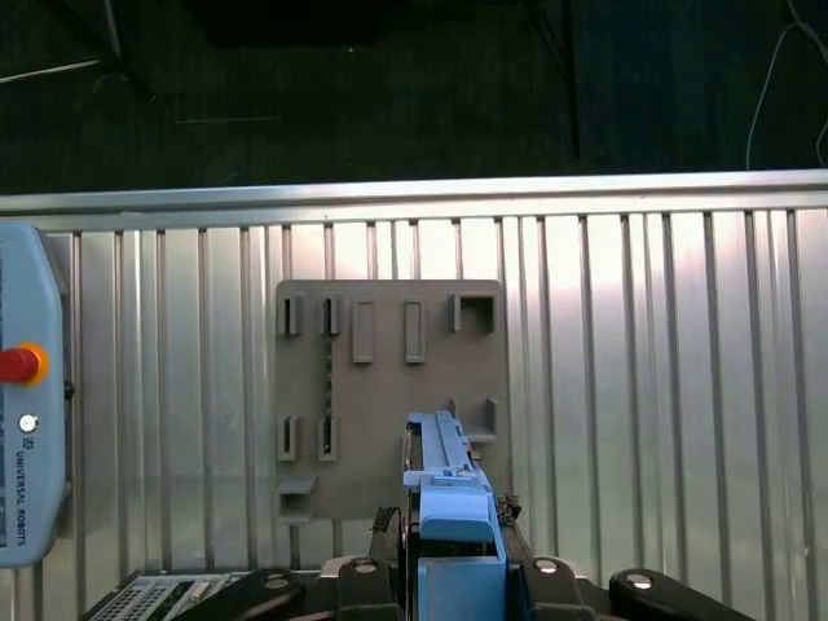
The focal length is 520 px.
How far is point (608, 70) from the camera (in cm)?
131.1
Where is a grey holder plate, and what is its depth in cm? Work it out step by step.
Location: (390, 388)
Opposite edges: (273, 403), (508, 395)
Size in the image = sqrt((508 - 273)**2 + (403 - 395)**2) = 235 px
True size ~ 21.4 cm
Depth = focal length * true size / size in the image = 520 * 21.4 / 235 = 47.4 cm
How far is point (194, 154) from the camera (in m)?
1.296
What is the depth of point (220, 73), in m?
1.301
